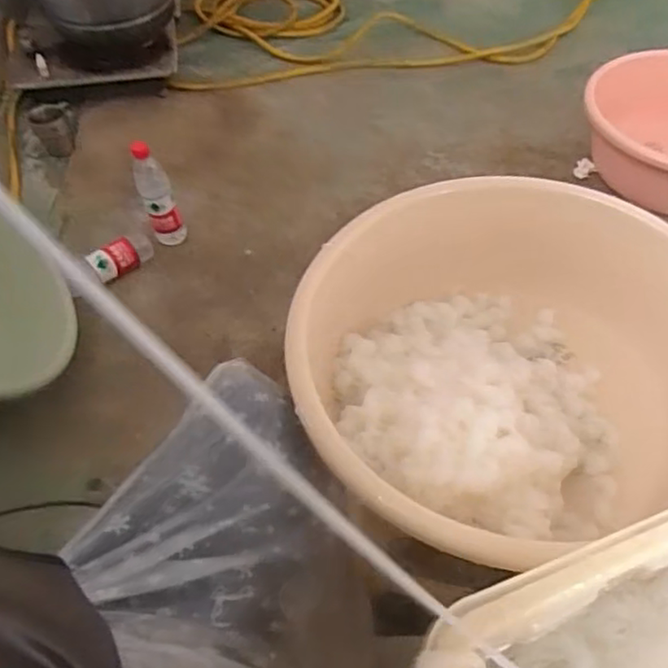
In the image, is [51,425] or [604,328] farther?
[51,425]

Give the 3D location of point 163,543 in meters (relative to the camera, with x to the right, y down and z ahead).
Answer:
(-0.135, 0.168, 0.519)

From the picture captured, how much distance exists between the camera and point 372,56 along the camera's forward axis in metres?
1.833

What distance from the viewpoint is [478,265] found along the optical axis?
2.649 ft

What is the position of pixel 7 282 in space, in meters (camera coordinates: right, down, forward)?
(-0.555, -0.086, 1.155)

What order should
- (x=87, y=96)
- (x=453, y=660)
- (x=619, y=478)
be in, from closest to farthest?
(x=453, y=660), (x=619, y=478), (x=87, y=96)

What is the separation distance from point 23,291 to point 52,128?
597 mm

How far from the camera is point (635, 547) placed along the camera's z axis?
0.456 m

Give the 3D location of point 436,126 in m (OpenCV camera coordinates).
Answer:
(0.259, -0.513, 1.574)

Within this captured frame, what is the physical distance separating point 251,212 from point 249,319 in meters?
0.306

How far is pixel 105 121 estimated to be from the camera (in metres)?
1.700

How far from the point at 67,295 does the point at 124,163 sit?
0.620m

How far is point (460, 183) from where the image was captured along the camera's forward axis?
753 millimetres

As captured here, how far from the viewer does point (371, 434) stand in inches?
24.66

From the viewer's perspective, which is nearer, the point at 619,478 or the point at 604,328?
the point at 619,478

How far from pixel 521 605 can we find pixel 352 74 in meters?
1.625

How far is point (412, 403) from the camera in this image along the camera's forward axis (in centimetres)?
62.2

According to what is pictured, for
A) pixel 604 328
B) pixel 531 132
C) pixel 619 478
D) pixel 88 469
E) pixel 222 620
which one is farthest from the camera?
pixel 531 132

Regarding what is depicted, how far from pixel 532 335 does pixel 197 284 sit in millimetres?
727

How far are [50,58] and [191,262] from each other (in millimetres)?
736

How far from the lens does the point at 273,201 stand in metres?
1.437

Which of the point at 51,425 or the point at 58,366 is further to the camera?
the point at 58,366

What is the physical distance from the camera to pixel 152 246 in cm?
133.3
